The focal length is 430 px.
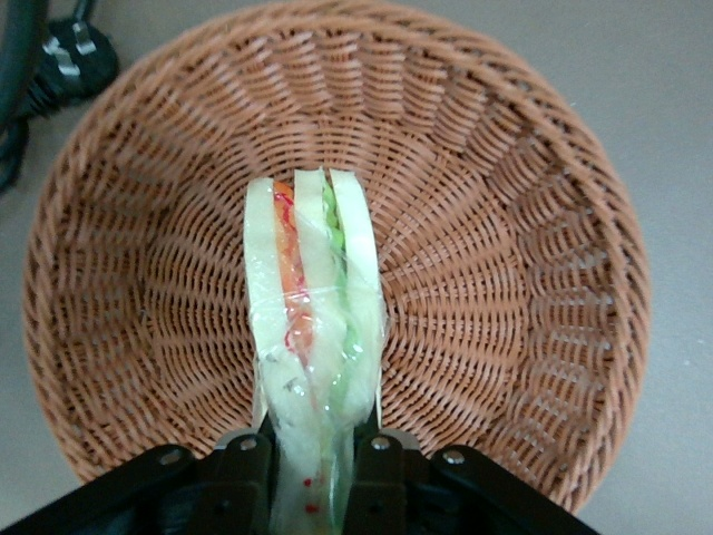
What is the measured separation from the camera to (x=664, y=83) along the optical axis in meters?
0.229

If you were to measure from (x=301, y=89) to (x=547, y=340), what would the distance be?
0.587 feet

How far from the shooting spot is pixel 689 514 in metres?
0.256

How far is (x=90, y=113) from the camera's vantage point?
7.66 inches

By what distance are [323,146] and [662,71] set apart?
18.5 cm

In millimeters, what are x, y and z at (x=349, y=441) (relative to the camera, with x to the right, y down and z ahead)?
(-3, 50, 128)

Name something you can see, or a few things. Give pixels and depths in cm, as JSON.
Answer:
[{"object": "basket", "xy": [513, 255], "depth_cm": 23.0}, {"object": "sandwich", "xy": [318, 324], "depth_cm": 14.9}]

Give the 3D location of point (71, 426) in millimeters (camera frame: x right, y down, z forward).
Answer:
(-145, 77, 216)

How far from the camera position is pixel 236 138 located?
23.3 centimetres

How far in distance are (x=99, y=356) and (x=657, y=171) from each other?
1.048 ft

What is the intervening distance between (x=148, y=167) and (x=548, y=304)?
0.710 feet

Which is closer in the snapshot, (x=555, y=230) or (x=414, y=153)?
(x=555, y=230)

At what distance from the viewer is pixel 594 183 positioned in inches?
7.01

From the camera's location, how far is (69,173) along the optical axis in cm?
19.7

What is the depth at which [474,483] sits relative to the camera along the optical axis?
10.0cm

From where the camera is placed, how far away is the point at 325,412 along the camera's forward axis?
0.134 metres

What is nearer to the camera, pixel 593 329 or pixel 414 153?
pixel 593 329

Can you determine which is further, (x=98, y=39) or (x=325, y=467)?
(x=98, y=39)
